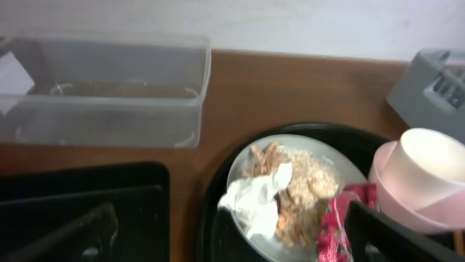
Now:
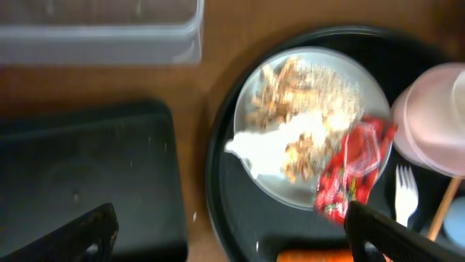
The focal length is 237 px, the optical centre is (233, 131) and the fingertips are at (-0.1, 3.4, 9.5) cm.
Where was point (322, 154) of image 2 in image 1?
[315, 222]
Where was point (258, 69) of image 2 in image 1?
[247, 147]
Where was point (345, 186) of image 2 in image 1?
[346, 247]
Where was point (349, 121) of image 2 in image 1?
[333, 190]
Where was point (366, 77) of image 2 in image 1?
[339, 155]
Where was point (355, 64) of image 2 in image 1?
[327, 146]
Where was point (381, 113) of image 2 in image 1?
[360, 183]
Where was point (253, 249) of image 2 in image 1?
out of view
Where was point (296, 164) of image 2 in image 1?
[290, 231]
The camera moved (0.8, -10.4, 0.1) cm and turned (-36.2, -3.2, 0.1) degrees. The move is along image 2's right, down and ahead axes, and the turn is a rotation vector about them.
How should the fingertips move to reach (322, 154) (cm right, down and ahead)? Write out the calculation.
Same point in image 1: (315, 222)
Lens distortion: small
Without the rotation = (315, 222) rotated by (36.2, 3.2, -0.1) degrees = (328, 67)
Parallax in y = 67 - 154 = -87 px
Pixels from centre = 67 - 131 = -64 px
Depth = (focal length * move down - pixels from centre * move ahead) / parallax = (237 * (-10.4) - (-64) * 0.1) / (-87) = (-2464.8 - (-6.4)) / (-87) = -2458.4 / (-87) = 28.3 cm
Right of the camera = (x - centre x) * depth / focal length = (322 - 233) * 28.3 / 237 = 10.6 cm
Down from the camera = (y - centre y) * depth / focal length = (154 - 131) * 28.3 / 237 = 2.7 cm
Offset = (right, down, depth) - fingertips = (10.6, 2.7, 28.3) - (-0.1, 3.4, 9.5) = (10.7, -0.7, 18.8) cm
Between the fingers? no
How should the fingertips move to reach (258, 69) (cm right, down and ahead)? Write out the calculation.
Same point in image 1: (247, 147)
Lens distortion: small
Without the rotation = (247, 147) rotated by (36.2, 3.2, -0.1) degrees = (264, -20)
Parallax in y = -20 - 69 = -89 px
Pixels from centre = -20 - 131 = -151 px
Depth = (focal length * move down - pixels from centre * move ahead) / parallax = (237 * (-10.4) - (-151) * 0.1) / (-89) = (-2464.8 - (-15.1)) / (-89) = -2449.7 / (-89) = 27.5 cm
Right of the camera = (x - centre x) * depth / focal length = (258 - 233) * 27.5 / 237 = 2.9 cm
Down from the camera = (y - centre y) * depth / focal length = (69 - 131) * 27.5 / 237 = -7.2 cm
Offset = (right, down, depth) - fingertips = (2.9, -7.2, 27.5) - (-0.1, 3.4, 9.5) = (3.0, -10.6, 18.0) cm
Between the fingers? no
